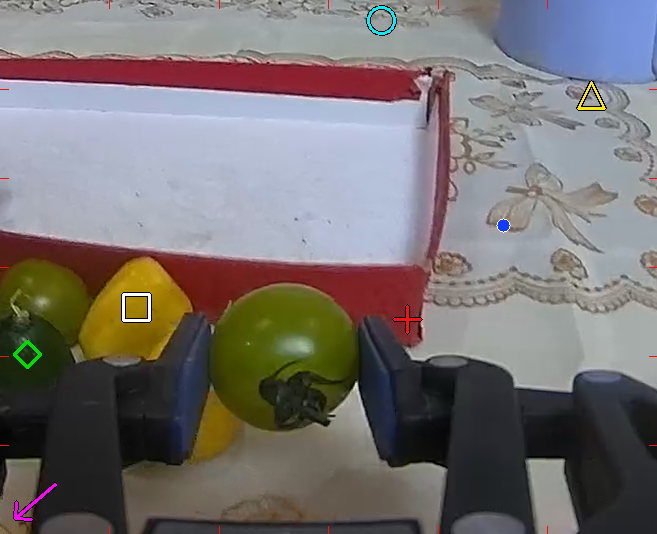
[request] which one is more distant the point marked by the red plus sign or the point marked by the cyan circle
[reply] the point marked by the cyan circle
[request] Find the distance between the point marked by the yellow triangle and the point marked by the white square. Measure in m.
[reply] 0.369 metres
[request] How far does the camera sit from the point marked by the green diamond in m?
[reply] 0.195 metres
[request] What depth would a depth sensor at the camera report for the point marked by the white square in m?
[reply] 0.216 metres
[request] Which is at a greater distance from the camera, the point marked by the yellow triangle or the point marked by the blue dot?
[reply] the point marked by the yellow triangle
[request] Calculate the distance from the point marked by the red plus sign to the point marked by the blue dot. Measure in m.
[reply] 0.098 metres
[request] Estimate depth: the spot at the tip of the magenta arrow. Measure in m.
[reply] 0.163 metres
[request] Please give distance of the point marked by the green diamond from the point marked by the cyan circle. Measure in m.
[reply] 0.487 metres
